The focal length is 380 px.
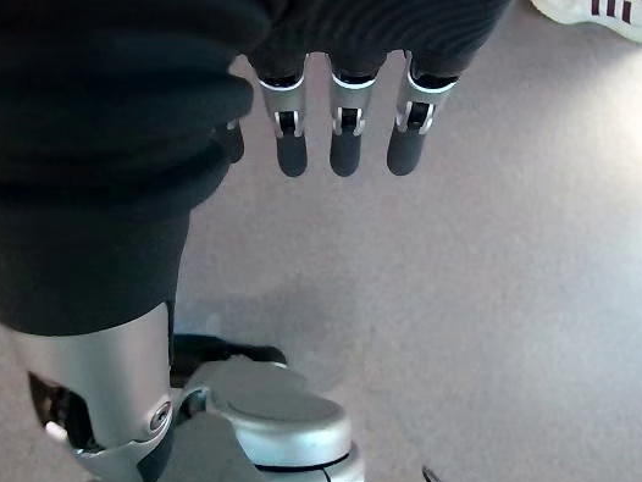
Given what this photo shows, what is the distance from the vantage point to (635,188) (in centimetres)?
70.6

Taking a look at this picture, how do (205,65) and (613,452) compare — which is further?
(613,452)

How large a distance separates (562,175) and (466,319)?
311 millimetres

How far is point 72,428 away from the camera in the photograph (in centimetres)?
7.7

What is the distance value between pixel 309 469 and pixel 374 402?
1.106 ft

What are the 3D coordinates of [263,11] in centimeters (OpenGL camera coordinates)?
(-1.0, 3.8, -6.5)

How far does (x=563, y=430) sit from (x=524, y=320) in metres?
0.172

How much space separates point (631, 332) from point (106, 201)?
32.06 inches

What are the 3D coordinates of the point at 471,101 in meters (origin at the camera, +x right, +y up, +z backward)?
(0.264, 0.243, -0.701)

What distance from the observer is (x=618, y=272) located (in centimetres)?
66.7

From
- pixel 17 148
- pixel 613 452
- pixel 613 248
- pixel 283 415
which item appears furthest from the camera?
pixel 613 248

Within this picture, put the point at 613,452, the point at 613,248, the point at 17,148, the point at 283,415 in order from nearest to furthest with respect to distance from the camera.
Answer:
the point at 17,148 < the point at 283,415 < the point at 613,452 < the point at 613,248

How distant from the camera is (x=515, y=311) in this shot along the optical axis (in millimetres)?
628

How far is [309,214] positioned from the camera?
0.619 meters

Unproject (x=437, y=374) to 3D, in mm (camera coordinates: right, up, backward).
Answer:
(177, -204, -591)

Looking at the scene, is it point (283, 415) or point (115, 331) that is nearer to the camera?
point (115, 331)

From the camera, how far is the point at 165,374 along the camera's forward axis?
0.286 ft

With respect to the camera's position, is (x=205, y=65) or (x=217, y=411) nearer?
(x=205, y=65)

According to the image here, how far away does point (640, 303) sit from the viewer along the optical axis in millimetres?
661

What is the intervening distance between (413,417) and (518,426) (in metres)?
0.163

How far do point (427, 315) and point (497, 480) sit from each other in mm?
255

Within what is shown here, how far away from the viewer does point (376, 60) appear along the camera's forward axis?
144mm

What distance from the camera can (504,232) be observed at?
655 millimetres
